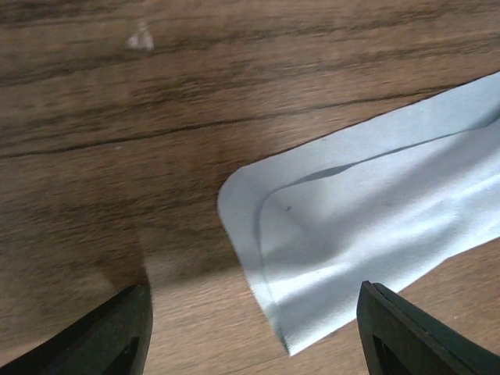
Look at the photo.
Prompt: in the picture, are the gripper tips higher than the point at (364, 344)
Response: yes

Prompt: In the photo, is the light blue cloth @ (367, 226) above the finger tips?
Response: yes

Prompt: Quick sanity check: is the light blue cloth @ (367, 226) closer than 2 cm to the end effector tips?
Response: no

